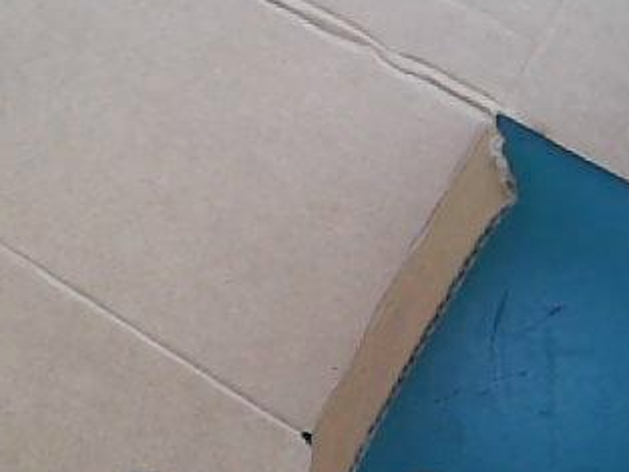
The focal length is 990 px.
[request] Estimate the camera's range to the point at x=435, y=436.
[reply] 0.261 m.
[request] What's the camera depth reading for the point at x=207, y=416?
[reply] 0.278 m.
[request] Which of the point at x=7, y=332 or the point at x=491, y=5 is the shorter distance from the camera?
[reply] The point at x=491, y=5.
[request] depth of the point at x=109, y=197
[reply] 0.277 m.
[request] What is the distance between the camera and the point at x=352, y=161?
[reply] 0.256 m.
